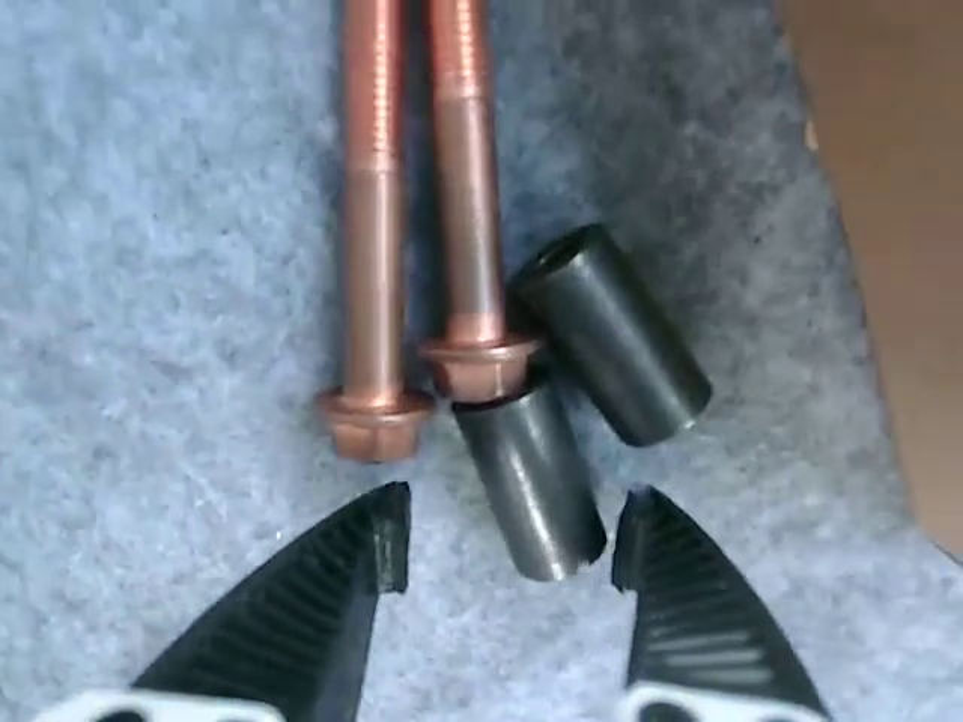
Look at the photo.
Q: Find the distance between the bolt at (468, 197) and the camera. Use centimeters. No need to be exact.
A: The bolt at (468, 197) sits about 10 centimeters away.
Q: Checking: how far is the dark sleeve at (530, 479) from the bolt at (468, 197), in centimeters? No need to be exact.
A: About 5 centimeters.
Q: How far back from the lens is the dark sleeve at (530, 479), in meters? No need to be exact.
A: Roughly 0.11 meters from the viewpoint.
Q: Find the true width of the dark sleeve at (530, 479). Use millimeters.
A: Close to 17 millimeters.
